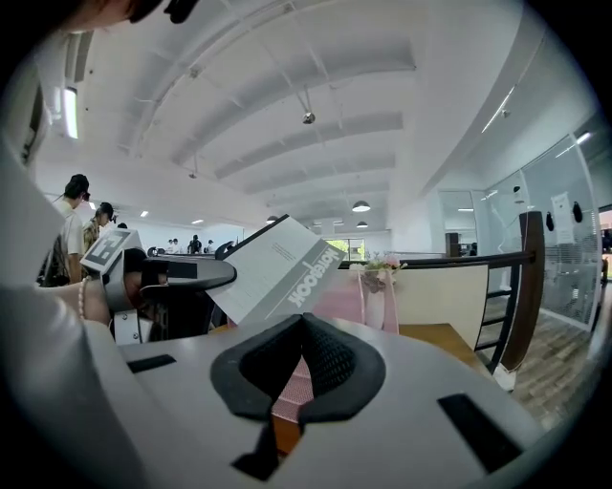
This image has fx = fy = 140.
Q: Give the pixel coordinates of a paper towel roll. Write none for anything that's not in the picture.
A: none
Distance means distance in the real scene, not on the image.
Q: How far apart, point to point, are point (310, 159) and point (300, 230)?
A: ~4.08 m
Q: Guess how far the notebook is from the lens. Write none for anything that's not in the picture.
A: ~0.18 m
